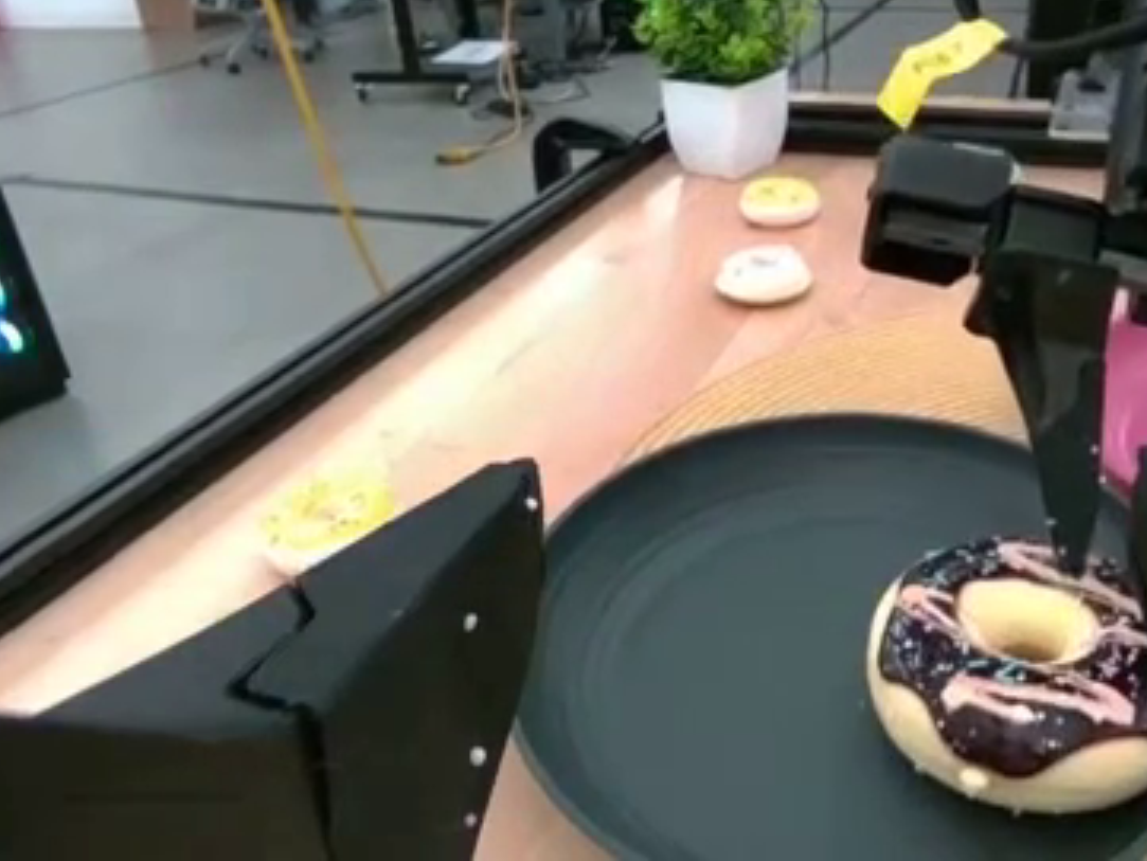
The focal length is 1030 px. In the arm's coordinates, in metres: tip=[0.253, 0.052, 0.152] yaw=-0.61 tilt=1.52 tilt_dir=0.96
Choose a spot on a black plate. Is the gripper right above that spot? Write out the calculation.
Black plate: pixel (726, 640)
Going straight down, the gripper lands: below the picture
Offset right in the picture ≈ -0.019 m
Offset up in the picture ≈ 0.146 m
Picture right, in the arm's axes = (cos(yaw), sin(yaw)) = (cos(-0.61), sin(-0.61)) = (0.820, -0.573)
Picture up, in the arm's axes = (-sin(yaw), cos(yaw)) = (0.573, 0.820)
Move = offset right × picture right + offset up × picture up = -0.019 × (0.820, -0.573) + 0.146 × (0.573, 0.820) = (0.068, 0.131) m
New position = tip + move = (0.253, 0.052) + (0.068, 0.131) = (0.321, 0.183) m
Length of the move = √(0.068² + 0.131²) = 0.148 m
Lined up (within 0.02 m)? 0.148 ≥ 0.02, so no
